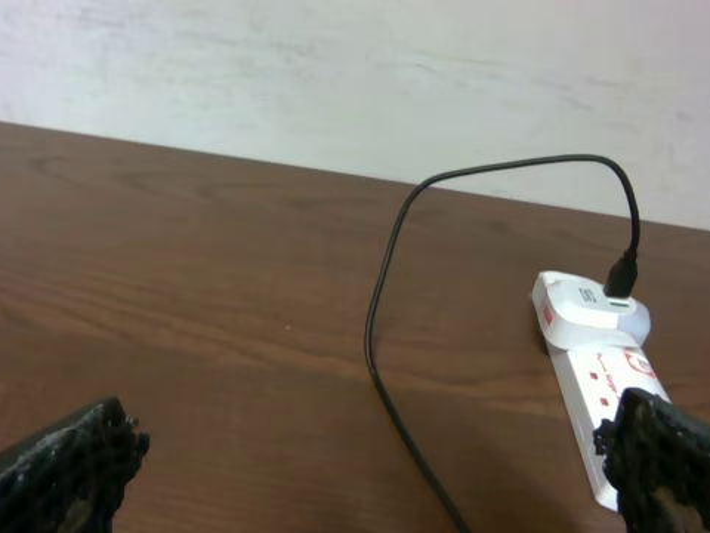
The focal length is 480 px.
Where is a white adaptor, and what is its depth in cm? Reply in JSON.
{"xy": [593, 324], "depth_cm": 33.5}
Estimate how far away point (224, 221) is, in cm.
48.6
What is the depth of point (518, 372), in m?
0.344
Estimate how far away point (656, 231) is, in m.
0.579
